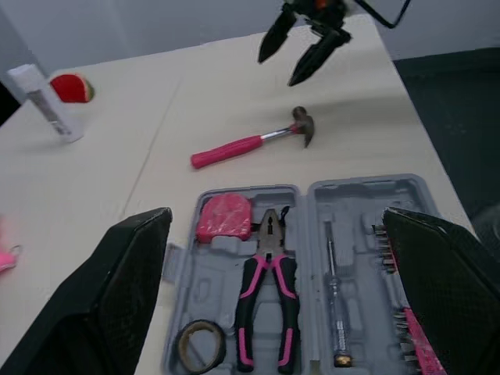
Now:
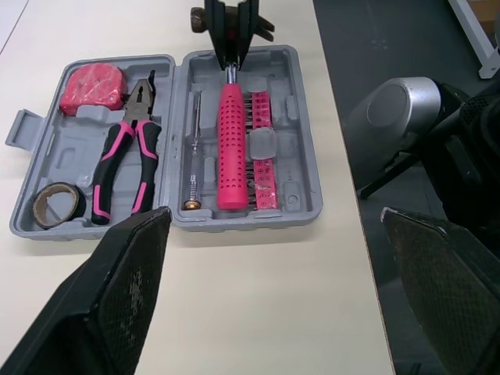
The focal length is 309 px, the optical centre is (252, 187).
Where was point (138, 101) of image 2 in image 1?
[269, 232]
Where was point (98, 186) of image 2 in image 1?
[242, 329]
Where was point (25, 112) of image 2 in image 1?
[171, 245]
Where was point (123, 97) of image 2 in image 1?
[252, 227]
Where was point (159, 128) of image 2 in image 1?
[295, 264]
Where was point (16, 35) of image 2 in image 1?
[150, 161]
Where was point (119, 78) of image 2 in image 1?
[248, 209]
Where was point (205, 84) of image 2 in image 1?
[333, 215]
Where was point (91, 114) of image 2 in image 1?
[225, 245]
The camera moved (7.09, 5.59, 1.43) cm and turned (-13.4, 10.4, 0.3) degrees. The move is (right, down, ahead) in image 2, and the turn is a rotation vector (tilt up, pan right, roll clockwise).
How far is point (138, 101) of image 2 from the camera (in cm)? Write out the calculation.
Same point in image 1: (269, 232)
Lens distortion: small
Without the rotation = (269, 232) rotated by (13.4, -10.4, -0.3) degrees = (213, 159)
Disparity in x = 213 - 138 = 75 px
Pixels from centre = 213 - 252 = -39 px
Depth = (focal length * move right - pixels from centre * move ahead) / disparity = (309 * 7.09 - (-39) * 1.43) / 75 = (2190.81 - (-55.77)) / 75 = 2246.58 / 75 = 30.0 cm
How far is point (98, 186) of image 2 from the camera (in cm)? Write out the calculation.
Same point in image 1: (242, 329)
Lens distortion: small
Without the rotation = (242, 329) rotated by (13.4, -10.4, -0.3) degrees = (188, 251)
Disparity in x = 188 - 98 = 90 px
Pixels from centre = 188 - 252 = -64 px
Depth = (focal length * move right - pixels from centre * move ahead) / disparity = (309 * 7.09 - (-64) * 1.43) / 90 = (2190.81 - (-91.52)) / 90 = 2282.33 / 90 = 25.4 cm
